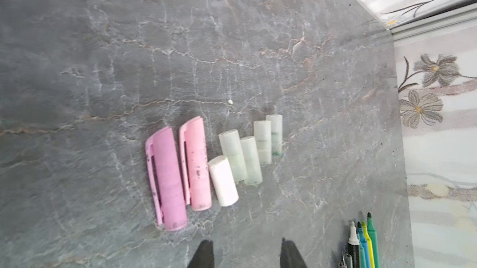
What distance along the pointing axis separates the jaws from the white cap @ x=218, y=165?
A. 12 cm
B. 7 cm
B.
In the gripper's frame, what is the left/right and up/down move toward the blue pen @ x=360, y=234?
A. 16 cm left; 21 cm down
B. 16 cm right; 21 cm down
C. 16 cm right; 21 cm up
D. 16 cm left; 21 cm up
B.
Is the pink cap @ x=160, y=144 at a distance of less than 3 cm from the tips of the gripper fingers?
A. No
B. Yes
A.
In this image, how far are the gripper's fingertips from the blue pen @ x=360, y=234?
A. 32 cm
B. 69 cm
A.
